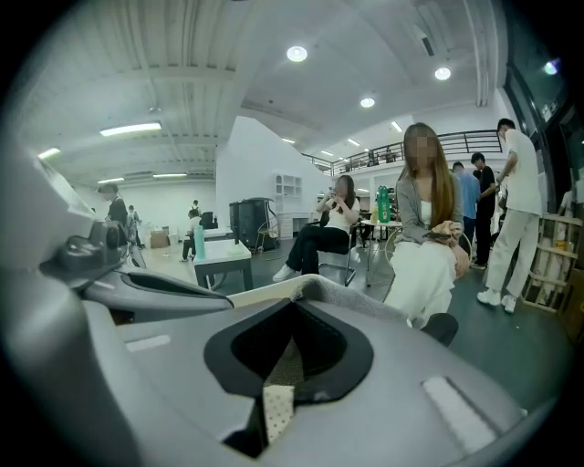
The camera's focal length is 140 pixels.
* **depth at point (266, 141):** 344.9 centimetres
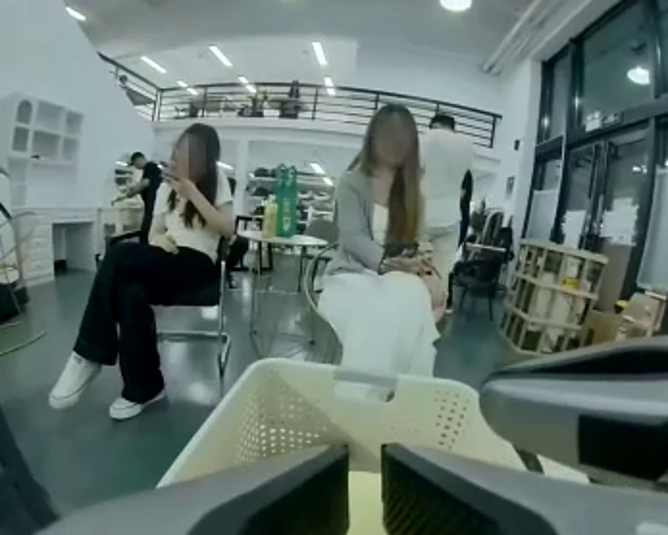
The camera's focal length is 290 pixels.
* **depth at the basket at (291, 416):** 30.8 centimetres
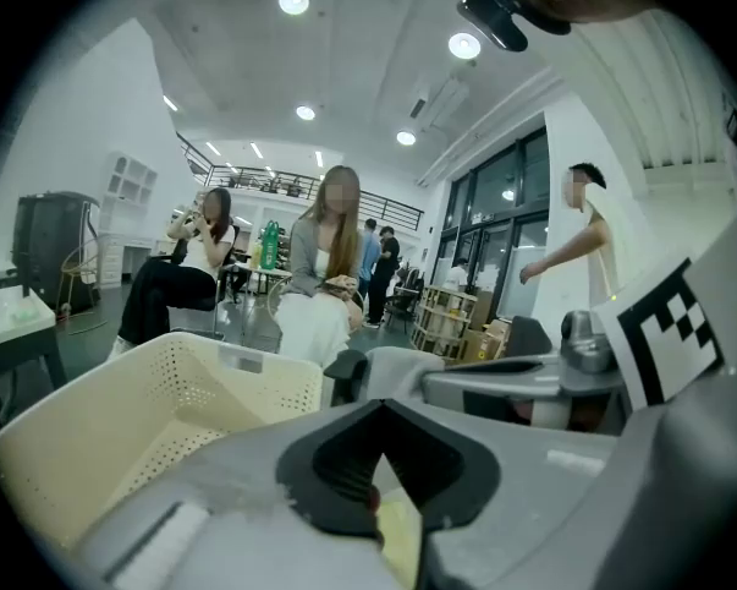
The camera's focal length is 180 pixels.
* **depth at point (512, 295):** 253.5 centimetres
